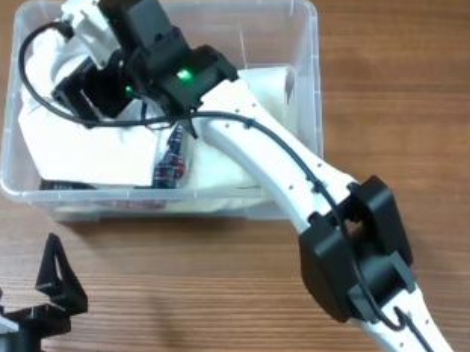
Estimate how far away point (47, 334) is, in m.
0.727
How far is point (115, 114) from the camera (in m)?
0.831
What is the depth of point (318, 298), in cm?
67.3
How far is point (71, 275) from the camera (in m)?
0.736
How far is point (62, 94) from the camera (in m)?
0.805
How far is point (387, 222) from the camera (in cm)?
61.1
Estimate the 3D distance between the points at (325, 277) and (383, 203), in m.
0.081
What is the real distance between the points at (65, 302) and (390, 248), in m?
0.330
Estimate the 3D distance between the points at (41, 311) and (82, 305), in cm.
5.1
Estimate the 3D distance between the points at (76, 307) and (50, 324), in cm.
3.5
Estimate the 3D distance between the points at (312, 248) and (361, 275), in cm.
7.6
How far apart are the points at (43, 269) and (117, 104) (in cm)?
23.7
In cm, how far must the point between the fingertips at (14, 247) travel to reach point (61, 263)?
6.1
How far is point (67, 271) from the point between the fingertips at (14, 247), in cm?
7.0
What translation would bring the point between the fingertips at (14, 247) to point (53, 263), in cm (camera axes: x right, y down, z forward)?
5.6, 1.6, -4.7
